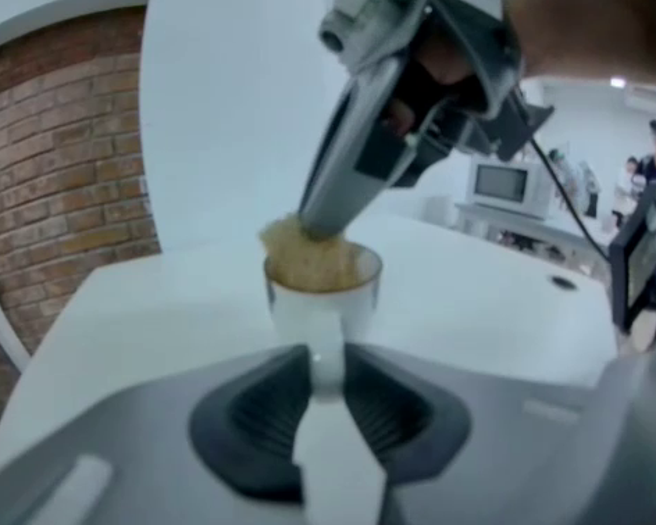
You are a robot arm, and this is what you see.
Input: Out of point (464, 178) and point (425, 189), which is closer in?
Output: point (425, 189)
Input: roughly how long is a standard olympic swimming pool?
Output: 50 meters
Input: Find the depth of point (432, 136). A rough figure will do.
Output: 12 cm
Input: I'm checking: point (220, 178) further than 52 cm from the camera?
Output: no
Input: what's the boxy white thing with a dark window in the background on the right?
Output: a microwave
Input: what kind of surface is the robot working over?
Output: a smooth white tabletop
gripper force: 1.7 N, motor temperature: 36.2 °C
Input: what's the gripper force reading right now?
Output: the gripper force is 1.7 N.
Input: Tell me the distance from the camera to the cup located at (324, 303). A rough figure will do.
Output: 12 cm
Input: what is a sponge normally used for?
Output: it's normally used for wiping and washing things like dishes.
